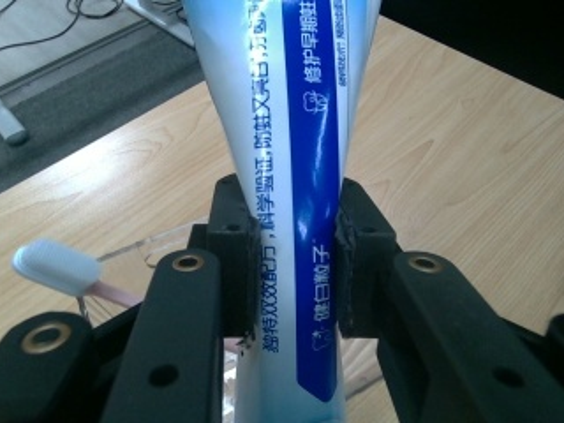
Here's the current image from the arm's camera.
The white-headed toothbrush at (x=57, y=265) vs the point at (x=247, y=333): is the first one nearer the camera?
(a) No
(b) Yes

a

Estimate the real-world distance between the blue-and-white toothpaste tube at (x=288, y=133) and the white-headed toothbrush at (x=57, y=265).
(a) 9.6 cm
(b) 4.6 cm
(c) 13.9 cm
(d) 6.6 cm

a

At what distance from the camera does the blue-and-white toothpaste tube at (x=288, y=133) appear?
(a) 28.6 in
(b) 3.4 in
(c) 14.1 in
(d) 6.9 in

b

